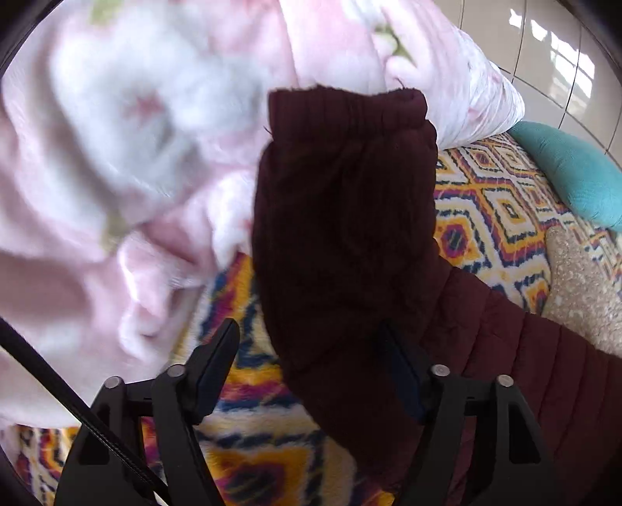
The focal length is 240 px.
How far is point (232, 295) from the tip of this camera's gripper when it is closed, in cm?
5.2

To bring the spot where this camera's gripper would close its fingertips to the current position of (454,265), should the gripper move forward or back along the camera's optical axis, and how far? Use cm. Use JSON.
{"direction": "forward", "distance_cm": 4.0}

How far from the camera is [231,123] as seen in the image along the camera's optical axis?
101mm

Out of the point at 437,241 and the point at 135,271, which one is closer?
the point at 135,271

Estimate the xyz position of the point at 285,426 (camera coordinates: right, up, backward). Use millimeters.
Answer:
(-12, -85, -101)

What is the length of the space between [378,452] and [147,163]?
175mm

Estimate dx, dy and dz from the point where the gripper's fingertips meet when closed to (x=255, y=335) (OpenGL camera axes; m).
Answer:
(-0.030, -0.009, 0.000)

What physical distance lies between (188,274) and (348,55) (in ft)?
0.500

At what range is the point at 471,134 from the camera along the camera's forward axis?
228 mm

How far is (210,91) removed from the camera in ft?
0.264

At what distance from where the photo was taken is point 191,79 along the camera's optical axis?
0.071 meters

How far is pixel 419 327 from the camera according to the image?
123 mm

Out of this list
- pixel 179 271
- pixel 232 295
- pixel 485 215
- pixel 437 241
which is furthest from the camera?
pixel 485 215

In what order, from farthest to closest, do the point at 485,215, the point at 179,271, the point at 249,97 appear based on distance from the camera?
the point at 485,215
the point at 179,271
the point at 249,97

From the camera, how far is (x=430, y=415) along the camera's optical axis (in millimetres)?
57

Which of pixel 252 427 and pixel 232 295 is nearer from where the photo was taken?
pixel 252 427

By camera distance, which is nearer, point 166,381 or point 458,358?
point 166,381

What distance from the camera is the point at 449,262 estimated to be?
173 mm

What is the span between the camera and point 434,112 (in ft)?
0.457

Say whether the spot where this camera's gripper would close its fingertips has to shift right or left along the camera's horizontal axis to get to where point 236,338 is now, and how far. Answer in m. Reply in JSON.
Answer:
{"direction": "left", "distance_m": 0.035}

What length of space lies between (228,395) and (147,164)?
0.123 meters

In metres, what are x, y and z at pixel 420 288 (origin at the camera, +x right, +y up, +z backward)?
(0.064, -0.016, -0.126)

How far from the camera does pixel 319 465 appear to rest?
88mm

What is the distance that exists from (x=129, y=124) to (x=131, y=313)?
0.325 feet

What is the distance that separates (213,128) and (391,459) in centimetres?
18.3

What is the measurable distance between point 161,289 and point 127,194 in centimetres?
5.5

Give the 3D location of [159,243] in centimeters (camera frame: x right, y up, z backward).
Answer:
(-8.6, 0.9, -11.8)
